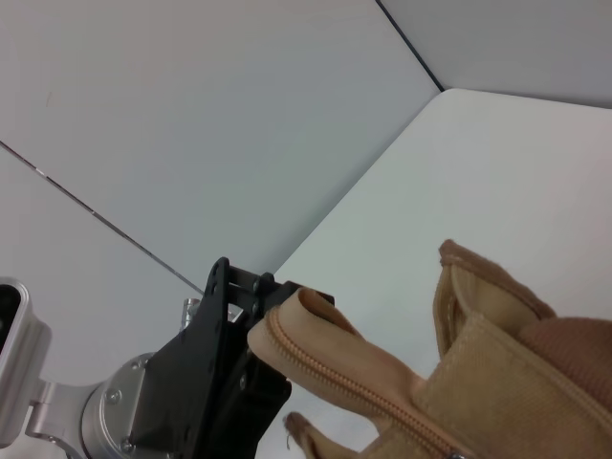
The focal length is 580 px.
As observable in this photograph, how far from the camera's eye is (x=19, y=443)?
0.991ft

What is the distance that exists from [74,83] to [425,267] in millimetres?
402

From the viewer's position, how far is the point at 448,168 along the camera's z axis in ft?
2.036

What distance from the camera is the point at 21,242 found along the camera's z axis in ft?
2.091

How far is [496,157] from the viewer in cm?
57.8

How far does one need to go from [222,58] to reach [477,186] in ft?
1.024

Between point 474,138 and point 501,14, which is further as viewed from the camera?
point 474,138

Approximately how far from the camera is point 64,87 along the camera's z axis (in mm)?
600

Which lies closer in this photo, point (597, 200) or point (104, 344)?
point (597, 200)

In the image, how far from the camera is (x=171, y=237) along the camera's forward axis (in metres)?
0.700

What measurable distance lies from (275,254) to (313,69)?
0.782ft

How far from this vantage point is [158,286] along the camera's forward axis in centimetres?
71.5

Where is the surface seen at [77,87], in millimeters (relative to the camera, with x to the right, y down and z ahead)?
(-243, -149, 605)

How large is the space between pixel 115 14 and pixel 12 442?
1.455 ft

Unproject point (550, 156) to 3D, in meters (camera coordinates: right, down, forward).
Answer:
(0.215, -0.067, 0.528)

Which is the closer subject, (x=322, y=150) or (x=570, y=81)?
(x=570, y=81)

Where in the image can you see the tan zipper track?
[364, 388]

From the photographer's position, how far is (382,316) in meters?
0.550
